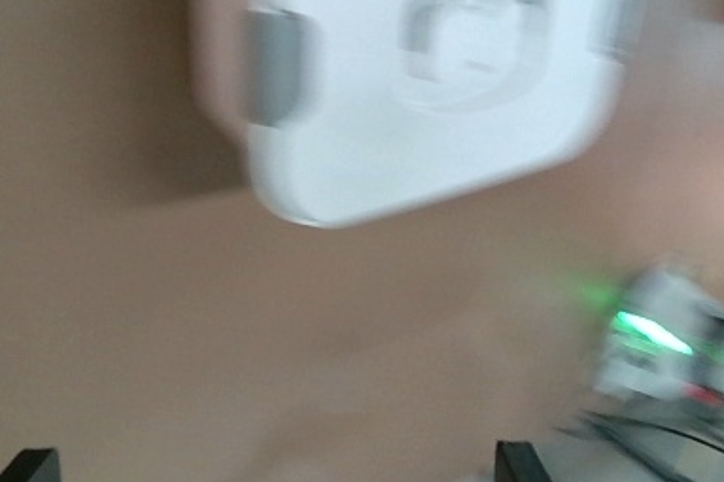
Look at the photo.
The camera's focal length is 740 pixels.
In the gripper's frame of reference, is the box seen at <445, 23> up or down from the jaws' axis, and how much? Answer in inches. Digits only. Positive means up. +5.3
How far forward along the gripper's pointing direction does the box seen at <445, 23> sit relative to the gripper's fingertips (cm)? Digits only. 32.4
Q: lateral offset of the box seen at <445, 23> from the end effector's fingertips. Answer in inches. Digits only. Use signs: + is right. +3.3
